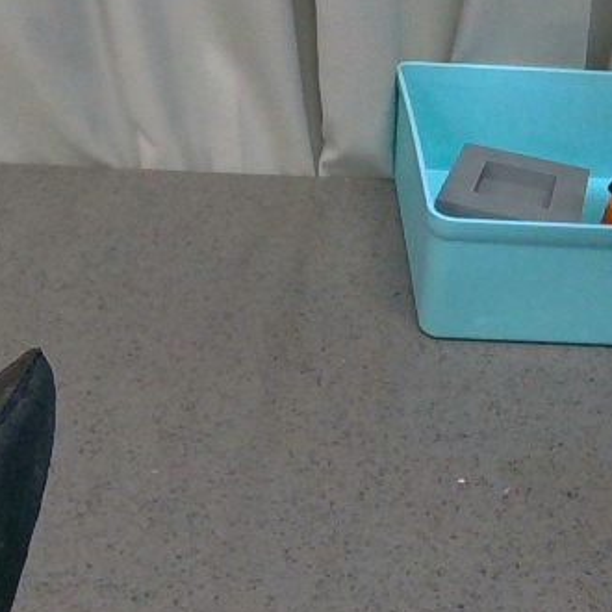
Operator: Would the square-recess cube near column 505, row 184 remain out ahead of the end effector after it moves 20 cm forward? (Y/N)
Robot: Y
Operator: whats the distance gripper tips -> the box near column 497, row 280
Robot: It's 37.0 cm.
Operator: How much do the fingers need to go left or right to get in line with the square-recess cube near column 505, row 184?
Robot: About 14.5 cm to the right, I think.
